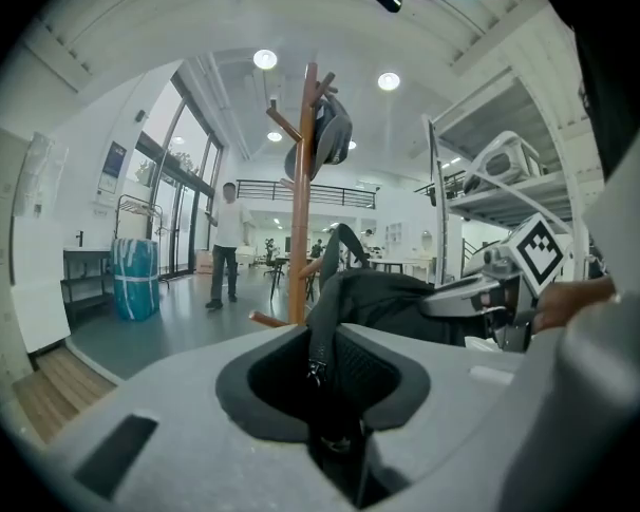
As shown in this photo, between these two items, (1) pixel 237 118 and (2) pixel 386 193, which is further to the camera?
(2) pixel 386 193

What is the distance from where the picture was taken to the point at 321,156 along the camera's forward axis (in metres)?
0.290

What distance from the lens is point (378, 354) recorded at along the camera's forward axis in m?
0.069

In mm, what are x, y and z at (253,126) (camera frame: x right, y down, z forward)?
(-2265, -4424, 4258)

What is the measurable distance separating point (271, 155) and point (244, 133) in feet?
5.225

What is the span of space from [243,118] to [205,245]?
4.355 metres

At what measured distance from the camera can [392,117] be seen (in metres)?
3.762

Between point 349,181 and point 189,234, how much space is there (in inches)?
234.92

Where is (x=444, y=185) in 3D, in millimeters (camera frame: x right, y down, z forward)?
(646, -360, 661)

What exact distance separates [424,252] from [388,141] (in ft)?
13.925

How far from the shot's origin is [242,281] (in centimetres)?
375.9

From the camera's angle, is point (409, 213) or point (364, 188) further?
point (364, 188)

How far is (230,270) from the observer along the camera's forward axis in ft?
7.956

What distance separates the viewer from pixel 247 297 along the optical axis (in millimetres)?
2658

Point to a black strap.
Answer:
[320,340]

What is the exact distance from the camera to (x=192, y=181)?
336.4 cm

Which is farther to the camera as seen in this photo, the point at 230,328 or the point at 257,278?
the point at 257,278

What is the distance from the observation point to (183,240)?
11.285ft
